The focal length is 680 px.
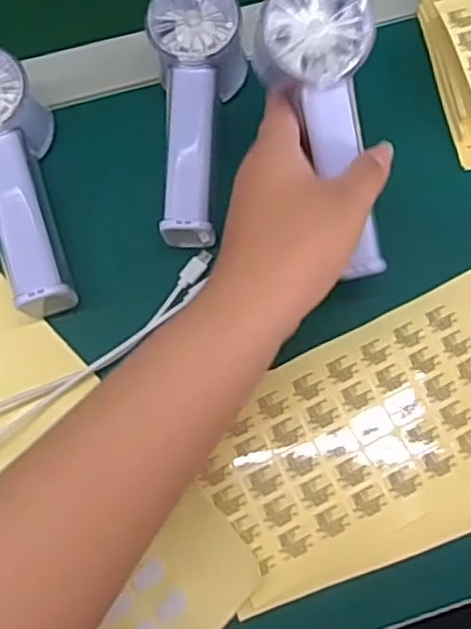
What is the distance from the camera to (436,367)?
380 millimetres

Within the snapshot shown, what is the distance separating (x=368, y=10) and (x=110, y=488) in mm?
249

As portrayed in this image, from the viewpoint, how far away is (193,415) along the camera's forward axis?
28.1 cm

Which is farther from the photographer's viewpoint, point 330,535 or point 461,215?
point 461,215

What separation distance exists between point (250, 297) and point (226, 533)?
0.138 m

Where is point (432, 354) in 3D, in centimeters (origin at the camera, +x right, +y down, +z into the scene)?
(11.1, 2.2, 38.3)

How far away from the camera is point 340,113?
0.342 meters

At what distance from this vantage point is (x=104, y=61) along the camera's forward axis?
1.507 feet

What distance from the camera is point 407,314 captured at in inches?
15.38

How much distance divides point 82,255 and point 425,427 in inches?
9.35

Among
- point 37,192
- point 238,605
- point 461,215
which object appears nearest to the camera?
point 238,605

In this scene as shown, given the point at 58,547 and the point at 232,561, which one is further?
the point at 232,561

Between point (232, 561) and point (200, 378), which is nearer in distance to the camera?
point (200, 378)

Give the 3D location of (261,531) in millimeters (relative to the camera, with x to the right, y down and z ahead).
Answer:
(14, 112, 357)

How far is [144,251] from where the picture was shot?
46.2 cm

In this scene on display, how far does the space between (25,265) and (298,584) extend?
221mm

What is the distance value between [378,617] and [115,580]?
155 millimetres

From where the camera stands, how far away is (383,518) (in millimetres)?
357

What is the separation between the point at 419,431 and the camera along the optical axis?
371 millimetres

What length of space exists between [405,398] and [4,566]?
0.221 meters

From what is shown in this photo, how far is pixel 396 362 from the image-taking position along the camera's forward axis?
15.03 inches

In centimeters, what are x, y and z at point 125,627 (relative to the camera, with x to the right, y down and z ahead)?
(-5.4, 15.5, 35.0)

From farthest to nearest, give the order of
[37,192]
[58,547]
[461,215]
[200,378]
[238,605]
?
[461,215], [37,192], [238,605], [200,378], [58,547]
